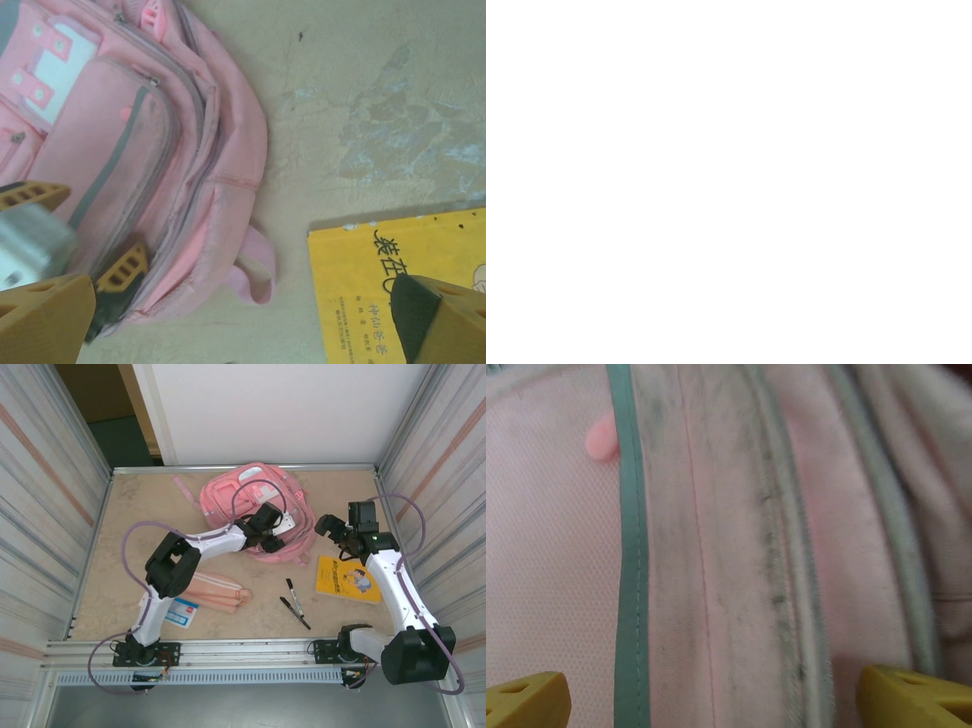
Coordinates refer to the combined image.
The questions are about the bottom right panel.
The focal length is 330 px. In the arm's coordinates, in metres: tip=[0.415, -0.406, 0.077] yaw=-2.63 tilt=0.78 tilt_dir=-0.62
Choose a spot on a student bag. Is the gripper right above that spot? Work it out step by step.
Student bag: at (719, 572)
Where the gripper would land: (721, 679)
Error right in the picture ≈ 0.001 m
Error up in the picture ≈ 0.033 m
Picture right, in the arm's axes = (cos(yaw), sin(yaw)) = (cos(-2.63), sin(-2.63)) = (-0.872, -0.490)
Picture up, in the arm's axes = (-sin(yaw), cos(yaw)) = (0.490, -0.872)
Move = error right · picture right + error up · picture up = 0.001 · (-0.872, -0.490) + 0.033 · (0.490, -0.872) = (0.015, -0.029) m
Goal = tip + move = (0.415, -0.406) + (0.015, -0.029) = (0.430, -0.435) m
Length of the move = √(0.015² + (-0.029)²) = 0.033 m
Lined up (within 0.02 m)? 0.033 ≥ 0.02, so no
